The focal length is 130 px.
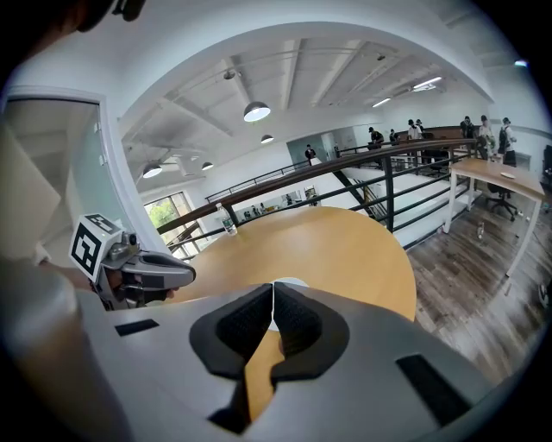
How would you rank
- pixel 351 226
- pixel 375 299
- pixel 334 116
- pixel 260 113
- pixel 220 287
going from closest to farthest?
pixel 375 299
pixel 220 287
pixel 351 226
pixel 260 113
pixel 334 116

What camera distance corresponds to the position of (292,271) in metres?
0.40

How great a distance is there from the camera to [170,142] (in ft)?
12.21

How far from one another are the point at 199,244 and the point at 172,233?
1.39 m

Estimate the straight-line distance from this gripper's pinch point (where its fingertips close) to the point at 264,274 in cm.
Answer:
35.9

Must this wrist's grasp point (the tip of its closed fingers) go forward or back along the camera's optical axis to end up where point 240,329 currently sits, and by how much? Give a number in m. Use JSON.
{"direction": "back", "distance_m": 0.044}

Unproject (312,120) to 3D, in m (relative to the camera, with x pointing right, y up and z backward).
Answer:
(1.818, 4.750, -5.453)

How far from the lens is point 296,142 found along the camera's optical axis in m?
5.89

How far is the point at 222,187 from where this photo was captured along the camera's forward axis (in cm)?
642.2

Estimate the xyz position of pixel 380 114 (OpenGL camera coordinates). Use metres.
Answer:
(5.914, 5.767, -4.976)

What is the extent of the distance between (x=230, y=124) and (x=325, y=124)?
457.1 cm

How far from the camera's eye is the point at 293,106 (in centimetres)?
504.9

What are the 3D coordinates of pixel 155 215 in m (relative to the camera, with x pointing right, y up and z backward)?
(-5.227, 0.056, -4.489)

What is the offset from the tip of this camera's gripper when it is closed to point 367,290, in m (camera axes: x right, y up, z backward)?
(0.228, -0.124, -0.143)

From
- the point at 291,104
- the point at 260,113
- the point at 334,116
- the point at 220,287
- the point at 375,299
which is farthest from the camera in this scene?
the point at 334,116

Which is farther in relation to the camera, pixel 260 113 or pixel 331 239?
pixel 260 113

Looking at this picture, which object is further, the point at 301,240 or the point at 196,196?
the point at 196,196

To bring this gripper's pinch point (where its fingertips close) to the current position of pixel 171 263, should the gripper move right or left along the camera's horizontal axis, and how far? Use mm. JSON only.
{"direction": "left", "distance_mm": 177}

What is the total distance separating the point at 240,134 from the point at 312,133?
3.54 metres

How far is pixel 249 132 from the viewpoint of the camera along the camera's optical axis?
5.53 meters

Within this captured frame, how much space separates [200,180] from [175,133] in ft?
9.98

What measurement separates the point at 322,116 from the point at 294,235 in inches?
287.93

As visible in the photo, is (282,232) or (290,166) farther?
(290,166)

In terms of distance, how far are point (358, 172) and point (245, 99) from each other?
514.2 cm

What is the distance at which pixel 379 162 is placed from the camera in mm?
4245

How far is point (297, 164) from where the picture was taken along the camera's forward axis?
6239mm

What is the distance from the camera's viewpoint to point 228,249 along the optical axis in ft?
2.27
